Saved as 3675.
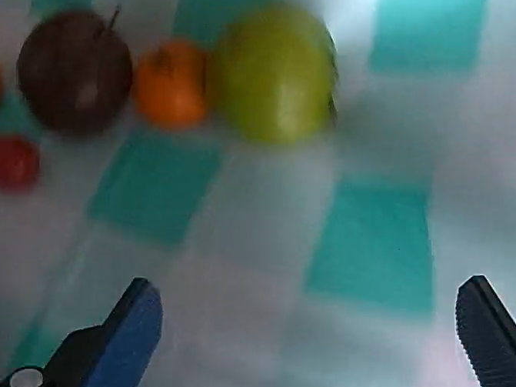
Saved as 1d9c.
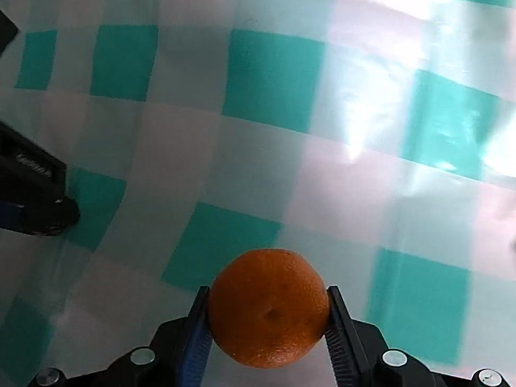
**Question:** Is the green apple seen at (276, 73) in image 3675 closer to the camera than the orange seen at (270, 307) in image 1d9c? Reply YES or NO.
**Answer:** NO

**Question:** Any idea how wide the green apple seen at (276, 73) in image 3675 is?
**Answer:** 67 mm

